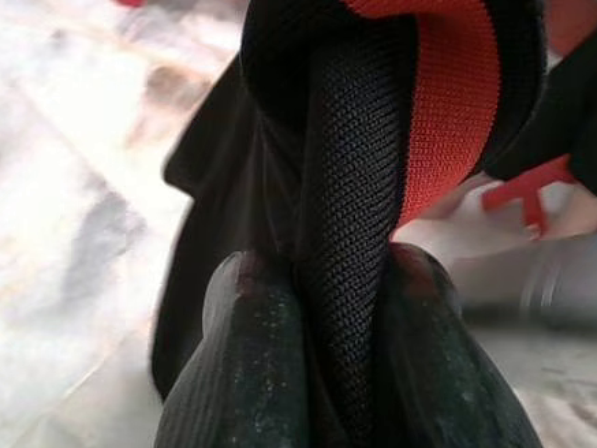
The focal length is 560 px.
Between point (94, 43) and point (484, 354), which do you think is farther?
point (94, 43)

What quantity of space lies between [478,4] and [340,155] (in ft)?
0.08

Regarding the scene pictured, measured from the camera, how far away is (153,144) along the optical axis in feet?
2.94

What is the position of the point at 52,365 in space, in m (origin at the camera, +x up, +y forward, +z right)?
(-0.184, 0.703, -0.320)

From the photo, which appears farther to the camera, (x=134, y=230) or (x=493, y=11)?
(x=134, y=230)

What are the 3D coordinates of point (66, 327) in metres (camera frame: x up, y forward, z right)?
(-0.139, 0.729, -0.312)

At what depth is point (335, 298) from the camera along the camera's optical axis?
69 mm

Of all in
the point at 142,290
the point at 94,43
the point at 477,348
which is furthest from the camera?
the point at 94,43

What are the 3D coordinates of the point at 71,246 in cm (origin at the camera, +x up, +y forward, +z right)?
(-3.2, 77.5, -32.2)

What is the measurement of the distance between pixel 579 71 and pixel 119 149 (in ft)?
2.21

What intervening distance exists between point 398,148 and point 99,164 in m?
0.84

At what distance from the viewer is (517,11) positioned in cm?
6.5

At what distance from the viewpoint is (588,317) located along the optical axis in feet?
0.95

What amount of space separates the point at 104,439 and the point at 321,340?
0.72m

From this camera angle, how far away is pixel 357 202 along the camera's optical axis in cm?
7.1

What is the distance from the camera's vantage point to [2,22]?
87.9 cm

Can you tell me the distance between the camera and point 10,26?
88.1 cm

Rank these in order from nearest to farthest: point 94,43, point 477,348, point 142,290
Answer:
point 477,348 → point 142,290 → point 94,43

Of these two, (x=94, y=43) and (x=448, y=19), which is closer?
(x=448, y=19)

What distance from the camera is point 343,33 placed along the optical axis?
72 millimetres

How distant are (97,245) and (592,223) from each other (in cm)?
72.3

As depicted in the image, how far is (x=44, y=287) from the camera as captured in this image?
0.74 meters

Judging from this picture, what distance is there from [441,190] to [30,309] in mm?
748
